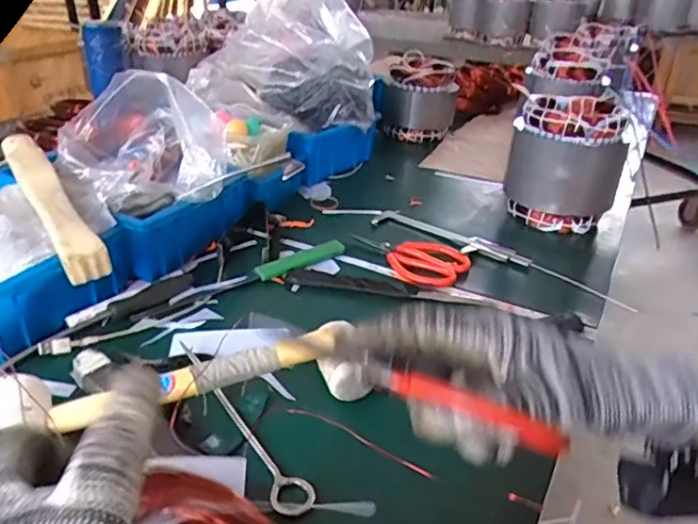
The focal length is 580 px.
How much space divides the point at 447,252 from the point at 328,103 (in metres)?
0.32

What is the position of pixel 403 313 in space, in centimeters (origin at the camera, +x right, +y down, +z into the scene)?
(2.8, 2.6, 29.7)

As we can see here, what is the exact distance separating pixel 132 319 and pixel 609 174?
644 mm

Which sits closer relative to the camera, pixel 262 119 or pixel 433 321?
pixel 433 321

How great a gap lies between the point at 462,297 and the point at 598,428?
0.39m

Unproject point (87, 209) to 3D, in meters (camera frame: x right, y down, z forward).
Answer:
(-0.287, -0.057, 0.631)

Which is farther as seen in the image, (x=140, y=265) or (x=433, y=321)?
(x=140, y=265)

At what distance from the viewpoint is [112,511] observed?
162 mm

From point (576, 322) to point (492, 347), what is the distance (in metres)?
0.38

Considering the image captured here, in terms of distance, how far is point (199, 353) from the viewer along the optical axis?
0.57m

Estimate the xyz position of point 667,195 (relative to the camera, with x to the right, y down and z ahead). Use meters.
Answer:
(1.215, -0.253, 2.230)

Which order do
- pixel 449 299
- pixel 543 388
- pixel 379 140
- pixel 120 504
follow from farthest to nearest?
pixel 379 140 → pixel 449 299 → pixel 543 388 → pixel 120 504

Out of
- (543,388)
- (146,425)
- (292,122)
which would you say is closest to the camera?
(146,425)

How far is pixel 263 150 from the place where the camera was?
0.81 m

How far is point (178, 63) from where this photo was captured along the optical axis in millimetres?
1092

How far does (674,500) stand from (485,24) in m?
1.60

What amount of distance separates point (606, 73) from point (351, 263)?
755 mm

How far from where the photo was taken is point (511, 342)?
28.9 cm

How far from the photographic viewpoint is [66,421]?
45.7 cm

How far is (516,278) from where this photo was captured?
704 mm

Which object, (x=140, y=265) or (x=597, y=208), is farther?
(x=597, y=208)

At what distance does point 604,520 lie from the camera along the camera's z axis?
3.712 feet

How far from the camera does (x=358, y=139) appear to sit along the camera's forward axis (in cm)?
97.4
